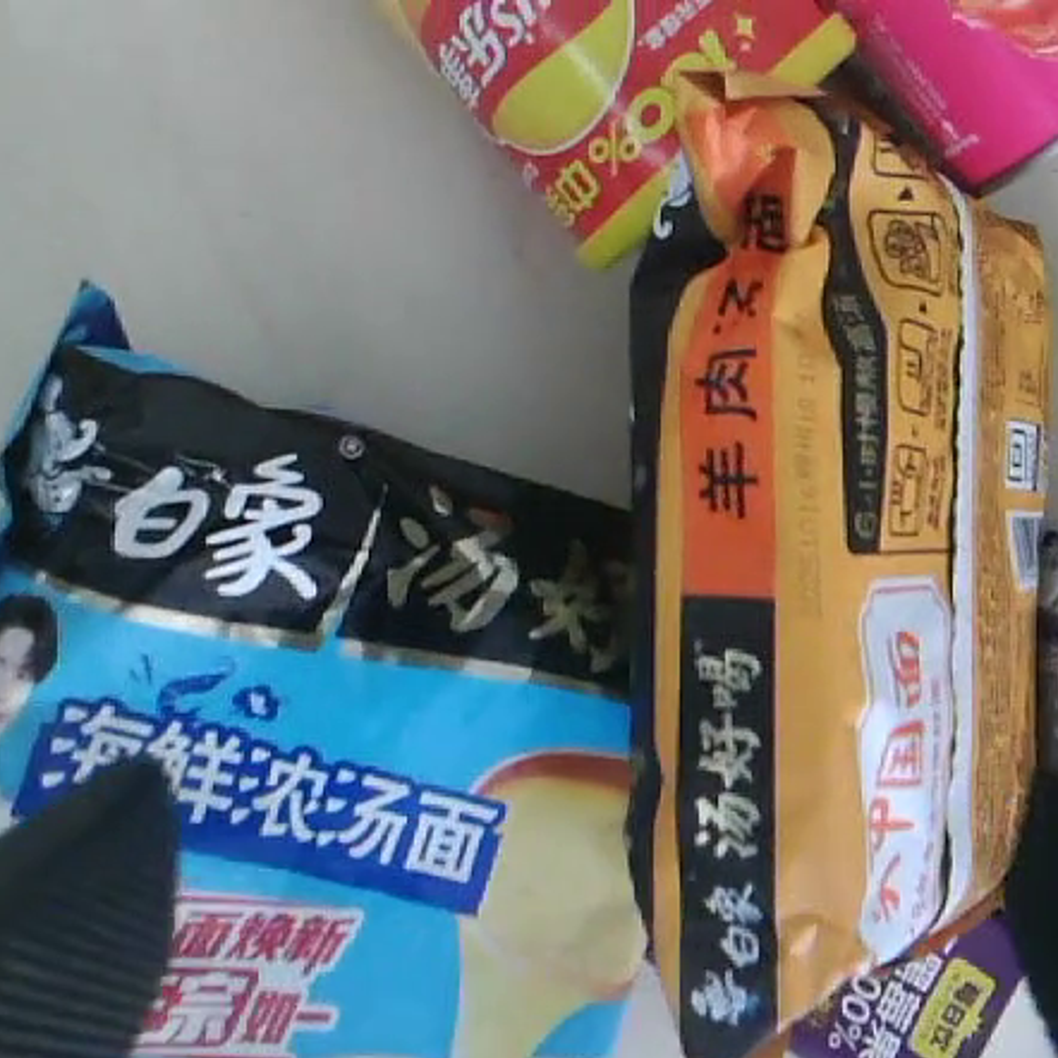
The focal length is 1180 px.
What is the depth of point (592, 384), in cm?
28.0
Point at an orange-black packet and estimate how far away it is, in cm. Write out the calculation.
Position in the image: (838, 551)
Opposite edges: (821, 1006), (850, 109)
Size in the image = √((850 - 821)² + (1006 - 109)²) = 897 px
Real size ≈ 14.4 cm
Depth = focal length · real size / size in the image = 1180 · 14.4 / 897 = 18.9 cm
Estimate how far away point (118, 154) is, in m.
0.251
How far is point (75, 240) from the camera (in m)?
0.249
